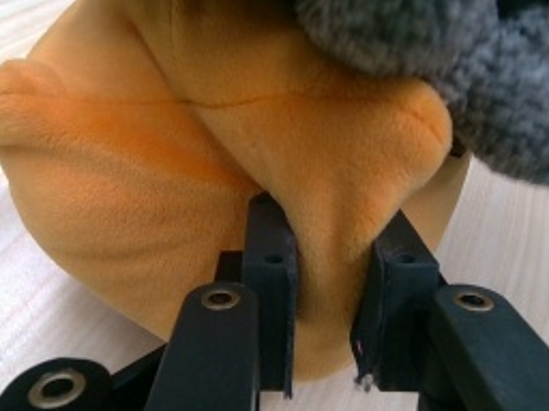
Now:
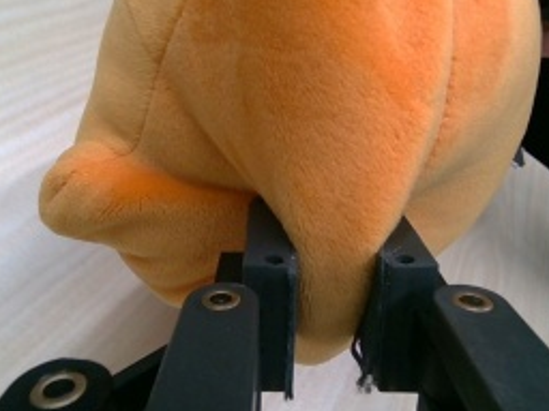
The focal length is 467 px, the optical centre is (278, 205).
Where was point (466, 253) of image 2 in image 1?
[530, 194]
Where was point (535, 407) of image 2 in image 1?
on the gripper
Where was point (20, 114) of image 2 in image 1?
hidden
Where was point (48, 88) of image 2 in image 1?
hidden
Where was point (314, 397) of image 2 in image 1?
hidden
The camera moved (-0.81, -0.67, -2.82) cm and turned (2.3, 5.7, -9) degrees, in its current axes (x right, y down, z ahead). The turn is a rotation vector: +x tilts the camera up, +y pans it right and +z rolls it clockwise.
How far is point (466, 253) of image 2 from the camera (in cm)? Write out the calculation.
Match in image 1: (530, 194)
Lens distortion: small
Corrected for the turn = (530, 194) rotated by (-2.3, -5.7, 9) degrees = (471, 247)
Shift in y = 247 - 253 = -6 px, too small to triangulate
Estimated depth ≈ 29.9 cm
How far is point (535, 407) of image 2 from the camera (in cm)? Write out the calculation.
Match in image 1: it moves with the camera, so can't triangulate
Estimated depth ≈ 5.2 cm
